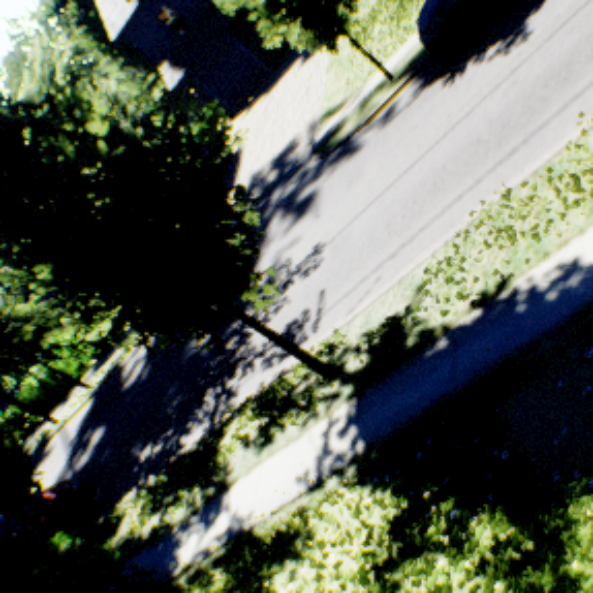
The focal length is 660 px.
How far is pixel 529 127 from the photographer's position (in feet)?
32.0

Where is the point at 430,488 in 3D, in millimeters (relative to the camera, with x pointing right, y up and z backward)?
(1390, -1963, -6584)

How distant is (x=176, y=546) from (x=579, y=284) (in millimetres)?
8056

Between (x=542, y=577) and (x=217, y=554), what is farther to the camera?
(x=217, y=554)

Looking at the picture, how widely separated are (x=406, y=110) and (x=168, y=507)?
10198 mm

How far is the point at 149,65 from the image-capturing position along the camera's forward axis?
69.9 meters

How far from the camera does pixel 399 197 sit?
1268 centimetres

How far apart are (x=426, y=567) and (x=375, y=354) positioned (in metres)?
4.02

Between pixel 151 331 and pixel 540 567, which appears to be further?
pixel 151 331

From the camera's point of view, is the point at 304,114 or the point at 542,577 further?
the point at 304,114

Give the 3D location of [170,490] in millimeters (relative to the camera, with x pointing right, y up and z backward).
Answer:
(-2245, -3683, -13233)

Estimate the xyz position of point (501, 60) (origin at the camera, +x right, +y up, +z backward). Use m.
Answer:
(4.03, 4.63, -12.49)

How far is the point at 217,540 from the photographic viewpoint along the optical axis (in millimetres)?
10159

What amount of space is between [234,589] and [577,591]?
5.57 metres

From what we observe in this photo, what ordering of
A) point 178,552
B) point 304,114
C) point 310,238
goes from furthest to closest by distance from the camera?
point 304,114 → point 310,238 → point 178,552

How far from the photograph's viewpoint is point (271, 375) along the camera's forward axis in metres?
12.8

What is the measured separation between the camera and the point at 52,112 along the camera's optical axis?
8370mm

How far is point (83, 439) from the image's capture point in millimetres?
23885

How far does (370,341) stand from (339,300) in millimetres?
2529

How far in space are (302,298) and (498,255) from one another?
6278 mm

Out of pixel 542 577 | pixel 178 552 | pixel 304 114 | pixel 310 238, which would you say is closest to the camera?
pixel 542 577

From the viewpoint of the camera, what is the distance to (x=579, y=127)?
8508 millimetres

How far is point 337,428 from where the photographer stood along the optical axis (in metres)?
9.04
